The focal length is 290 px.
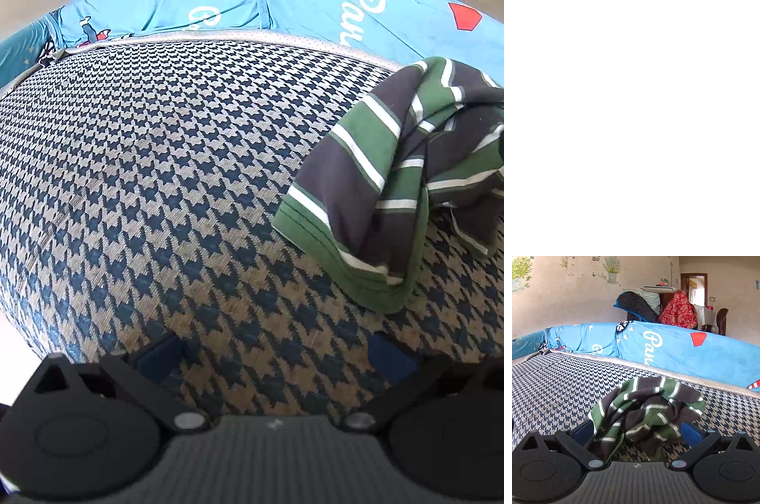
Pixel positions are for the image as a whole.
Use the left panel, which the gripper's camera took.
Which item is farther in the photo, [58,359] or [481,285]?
[481,285]

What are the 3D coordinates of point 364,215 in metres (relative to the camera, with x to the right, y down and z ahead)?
(0.061, -0.020, 0.149)

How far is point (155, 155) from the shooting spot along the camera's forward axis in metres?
0.251

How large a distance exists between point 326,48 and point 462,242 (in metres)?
0.381

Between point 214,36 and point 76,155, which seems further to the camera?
point 214,36

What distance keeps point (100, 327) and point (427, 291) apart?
213 millimetres

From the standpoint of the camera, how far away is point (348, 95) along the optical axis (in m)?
0.294

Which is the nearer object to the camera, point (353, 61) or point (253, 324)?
point (253, 324)

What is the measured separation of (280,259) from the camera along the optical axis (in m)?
0.179

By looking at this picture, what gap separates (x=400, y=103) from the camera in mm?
140

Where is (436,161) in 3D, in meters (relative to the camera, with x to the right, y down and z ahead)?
(0.126, -0.065, 0.163)

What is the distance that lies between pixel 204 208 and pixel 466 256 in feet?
0.661

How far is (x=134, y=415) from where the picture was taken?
2.24 inches

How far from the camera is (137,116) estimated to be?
297 mm

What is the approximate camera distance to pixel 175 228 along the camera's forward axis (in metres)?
0.198

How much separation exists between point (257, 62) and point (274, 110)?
142 mm

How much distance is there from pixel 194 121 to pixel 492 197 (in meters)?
0.281

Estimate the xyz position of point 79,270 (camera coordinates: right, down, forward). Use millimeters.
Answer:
(-126, 12, 183)

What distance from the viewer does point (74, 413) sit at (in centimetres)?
5.3

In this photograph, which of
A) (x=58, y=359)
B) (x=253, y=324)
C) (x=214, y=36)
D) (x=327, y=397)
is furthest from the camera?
(x=214, y=36)

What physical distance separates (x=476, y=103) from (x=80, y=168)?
346 mm

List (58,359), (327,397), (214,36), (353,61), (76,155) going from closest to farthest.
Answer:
(58,359) < (327,397) < (76,155) < (353,61) < (214,36)

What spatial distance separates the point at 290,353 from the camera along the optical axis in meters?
0.147
